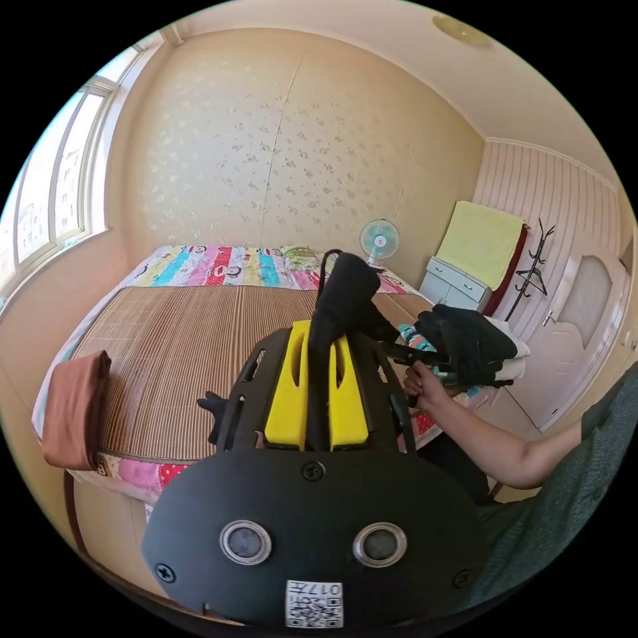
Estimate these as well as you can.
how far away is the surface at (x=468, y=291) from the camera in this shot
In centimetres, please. 201.6
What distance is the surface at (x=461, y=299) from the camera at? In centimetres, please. 214.0
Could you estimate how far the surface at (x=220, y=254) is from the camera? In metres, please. 1.511
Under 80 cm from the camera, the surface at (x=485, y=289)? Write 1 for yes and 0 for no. 0
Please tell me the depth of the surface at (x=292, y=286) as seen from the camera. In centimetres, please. 127.7
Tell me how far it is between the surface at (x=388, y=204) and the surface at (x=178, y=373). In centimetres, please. 251.3
